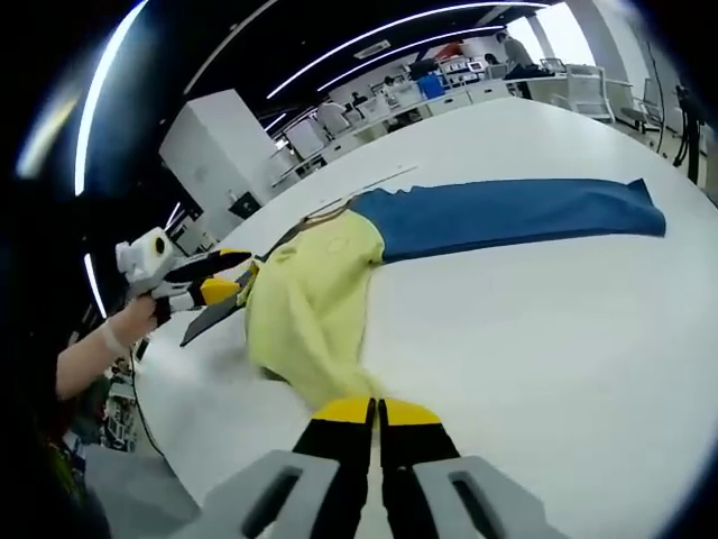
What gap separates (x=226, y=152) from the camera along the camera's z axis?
2.035 metres

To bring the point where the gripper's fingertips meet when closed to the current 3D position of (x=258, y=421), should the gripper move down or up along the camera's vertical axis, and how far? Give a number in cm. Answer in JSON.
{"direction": "down", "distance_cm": 6.7}

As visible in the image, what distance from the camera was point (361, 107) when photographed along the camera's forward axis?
5.843 feet

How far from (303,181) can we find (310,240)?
0.809 m

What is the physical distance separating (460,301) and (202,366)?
391mm

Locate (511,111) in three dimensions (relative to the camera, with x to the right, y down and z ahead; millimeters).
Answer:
(378, -472, 428)

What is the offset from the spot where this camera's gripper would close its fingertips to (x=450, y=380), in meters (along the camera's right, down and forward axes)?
(0.034, -0.001, -0.004)

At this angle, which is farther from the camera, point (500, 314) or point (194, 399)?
point (194, 399)

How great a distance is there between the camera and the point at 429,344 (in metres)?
0.148

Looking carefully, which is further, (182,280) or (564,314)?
(182,280)

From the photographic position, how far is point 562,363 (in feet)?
0.299

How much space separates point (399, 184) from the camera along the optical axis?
366 millimetres

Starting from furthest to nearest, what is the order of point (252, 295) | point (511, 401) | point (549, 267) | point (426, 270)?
point (252, 295) > point (426, 270) > point (549, 267) > point (511, 401)

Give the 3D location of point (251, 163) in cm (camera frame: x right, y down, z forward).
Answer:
(-147.8, -150.3, 236.0)

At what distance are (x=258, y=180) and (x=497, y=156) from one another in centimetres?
287.6

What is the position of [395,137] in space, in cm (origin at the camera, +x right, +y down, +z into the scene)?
(8.5, -52.9, 72.5)

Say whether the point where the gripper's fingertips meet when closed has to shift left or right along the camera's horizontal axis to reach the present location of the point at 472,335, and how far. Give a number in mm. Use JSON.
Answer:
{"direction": "right", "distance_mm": 52}

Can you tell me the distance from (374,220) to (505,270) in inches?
7.35

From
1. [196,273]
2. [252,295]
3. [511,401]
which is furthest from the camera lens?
[196,273]

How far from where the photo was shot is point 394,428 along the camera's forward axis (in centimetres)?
7.9

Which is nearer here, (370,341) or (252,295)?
(370,341)

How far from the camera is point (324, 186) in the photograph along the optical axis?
2.130 feet

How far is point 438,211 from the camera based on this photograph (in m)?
0.246

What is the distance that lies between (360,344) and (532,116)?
606 mm

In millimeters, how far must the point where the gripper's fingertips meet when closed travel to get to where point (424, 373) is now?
22

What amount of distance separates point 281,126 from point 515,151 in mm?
6441

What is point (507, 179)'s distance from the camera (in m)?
0.226
